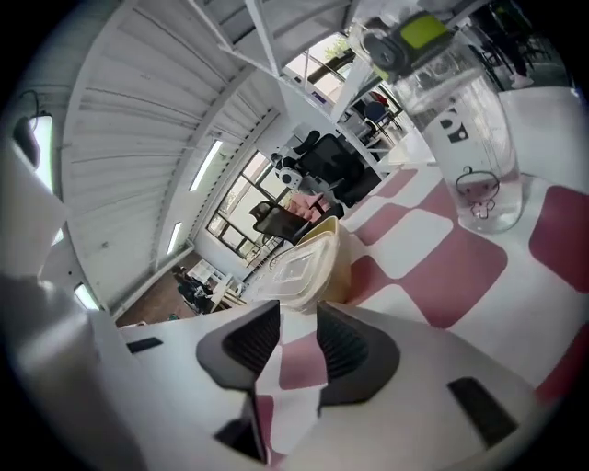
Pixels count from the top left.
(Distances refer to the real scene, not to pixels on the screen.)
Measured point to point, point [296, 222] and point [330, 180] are 0.58 m apart.
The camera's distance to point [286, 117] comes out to 3.03 m.
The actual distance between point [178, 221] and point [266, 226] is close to 3.50 m.
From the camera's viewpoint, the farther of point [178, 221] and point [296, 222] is point [178, 221].
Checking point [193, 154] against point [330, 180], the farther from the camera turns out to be point [193, 154].
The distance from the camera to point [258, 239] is 4.67 m.
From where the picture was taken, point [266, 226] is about 1.44 m away.
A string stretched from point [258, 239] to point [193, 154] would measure 3.22 m.
